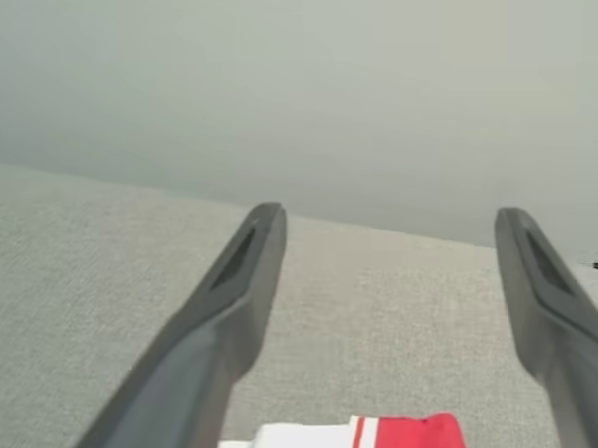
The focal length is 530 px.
Q1. Given the surface at (178, 240) and the surface at (266, 167), return the one farther from the camera. Answer in a sentence.
A1. Between the surface at (178, 240) and the surface at (266, 167), the greater distance from the camera belongs to the surface at (266, 167).

Q2. Range to the surface at (306, 249)? (Unit: cm) Answer in a sentence.
A2. Measured from the camera, the surface at (306, 249) is 46.1 cm away.

Q3. For this image, determine the depth of the surface at (378, 394). (Unit: cm) Answer in a sentence.
A3. In camera coordinates, the surface at (378, 394) has a depth of 35.1 cm.

